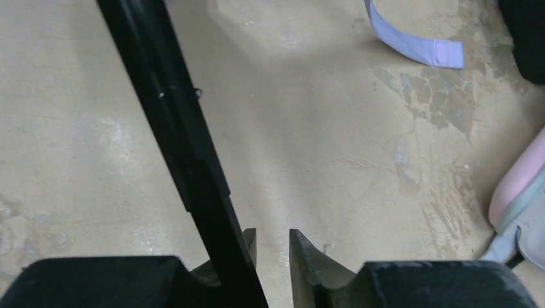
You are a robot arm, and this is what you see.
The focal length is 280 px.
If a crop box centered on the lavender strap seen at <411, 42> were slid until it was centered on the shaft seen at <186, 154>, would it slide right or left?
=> Left.
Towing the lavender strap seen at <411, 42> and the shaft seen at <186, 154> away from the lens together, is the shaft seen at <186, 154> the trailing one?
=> Yes.
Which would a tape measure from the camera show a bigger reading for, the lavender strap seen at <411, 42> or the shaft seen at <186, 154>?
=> The lavender strap.
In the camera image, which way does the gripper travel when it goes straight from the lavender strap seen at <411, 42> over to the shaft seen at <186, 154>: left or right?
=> Left.
